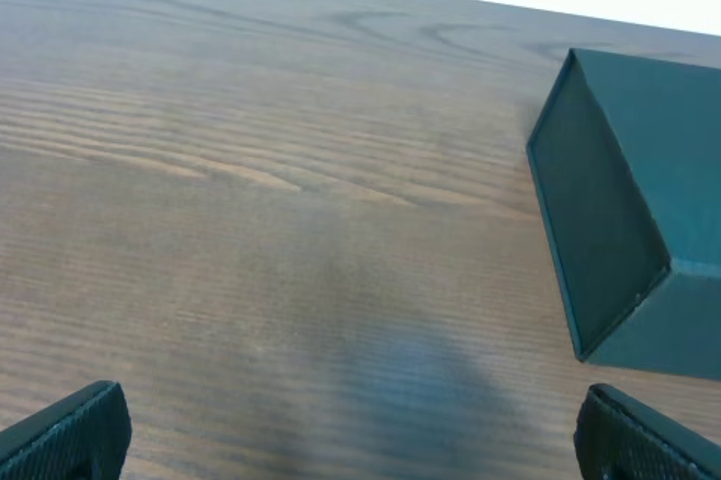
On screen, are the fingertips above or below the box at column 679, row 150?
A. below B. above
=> A
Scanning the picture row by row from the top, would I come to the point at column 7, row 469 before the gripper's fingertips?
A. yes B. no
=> B
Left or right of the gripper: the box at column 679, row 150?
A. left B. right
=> B
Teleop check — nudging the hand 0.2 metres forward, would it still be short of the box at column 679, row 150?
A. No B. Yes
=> A
